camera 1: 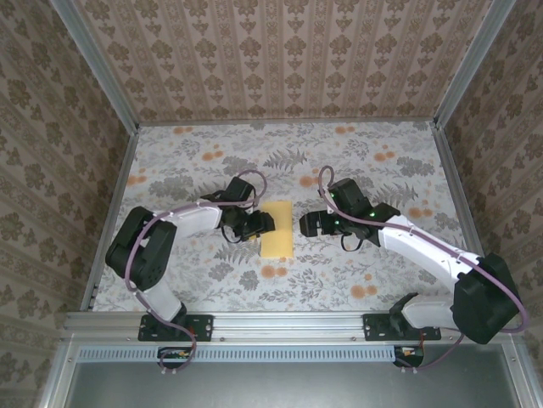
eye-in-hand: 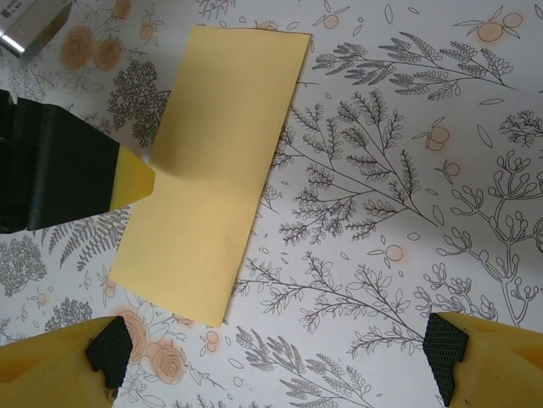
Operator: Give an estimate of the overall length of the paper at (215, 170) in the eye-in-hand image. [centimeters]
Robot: I make the paper at (215, 170) in the eye-in-hand image about 20.7 centimeters.
